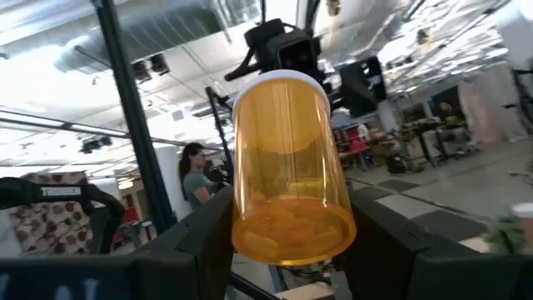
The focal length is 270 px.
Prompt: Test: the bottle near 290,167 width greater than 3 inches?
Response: no

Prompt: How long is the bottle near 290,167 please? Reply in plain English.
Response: The longest measurement of the bottle near 290,167 is around 7.9 centimetres.

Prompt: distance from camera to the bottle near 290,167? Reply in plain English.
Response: From the viewpoint of this photo, the bottle near 290,167 is 9.0 centimetres away.

